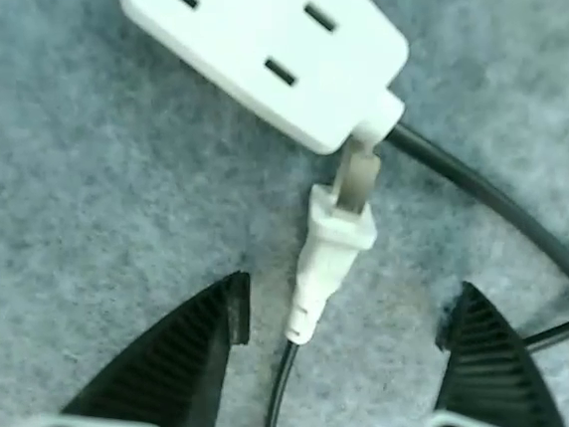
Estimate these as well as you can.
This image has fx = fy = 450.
[request] What's the distance from my viewpoint to the spot at <75, 185>, in cm? Tell me briefly.
[reply] Roughly 11cm from the viewpoint.
[request] For this image, determine the depth of the spot at <63, 301>. Measure in cm. Answer in a sentence.
[reply] Its depth is about 12cm.
[request] What depth does the camera see the spot at <314, 258> at, in cm? Tell me briefly.
[reply] Looks like 10cm.
[request] between the spot at <115, 248> and the spot at <353, 49> which is further from camera
Tell me briefly.
[reply] The spot at <115, 248>, I'd say.
[request] How far away from the viewer does the spot at <125, 187> sit, in cm? Tell me briefly.
[reply] 11cm, roughly.
[request] Could you estimate how far the spot at <142, 105> is from the camera, in cm? Answer in a sentence.
[reply] It's roughly 10cm from the lens.
[request] Kindly provide the distance between the spot at <75, 185> and the spot at <142, 105>. Measure in cm. Tell me briefly.
[reply] Roughly 3cm.
